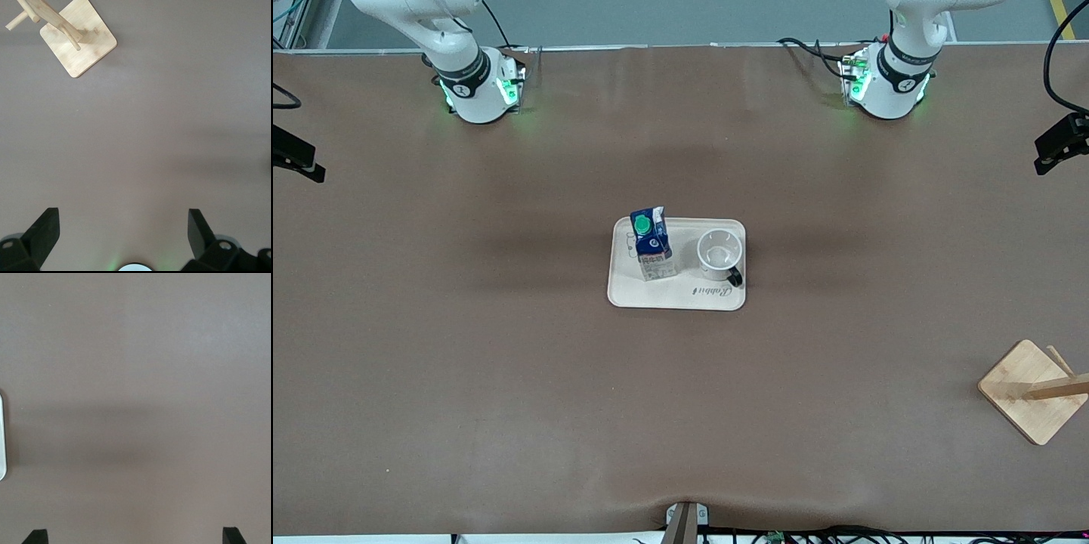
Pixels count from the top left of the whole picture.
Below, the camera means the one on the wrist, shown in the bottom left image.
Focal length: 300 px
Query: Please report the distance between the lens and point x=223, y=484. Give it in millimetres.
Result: Around 624 millimeters.
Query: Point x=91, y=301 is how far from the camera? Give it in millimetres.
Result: Around 605 millimeters.
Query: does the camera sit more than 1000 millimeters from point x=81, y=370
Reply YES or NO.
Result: NO.
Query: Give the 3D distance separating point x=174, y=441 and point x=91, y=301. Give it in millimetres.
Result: Around 329 millimeters.
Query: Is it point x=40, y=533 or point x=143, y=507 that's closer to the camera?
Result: Point x=40, y=533.
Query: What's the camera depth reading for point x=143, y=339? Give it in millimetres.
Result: Around 603 millimeters.
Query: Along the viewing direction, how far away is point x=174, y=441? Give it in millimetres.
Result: Around 623 millimeters.
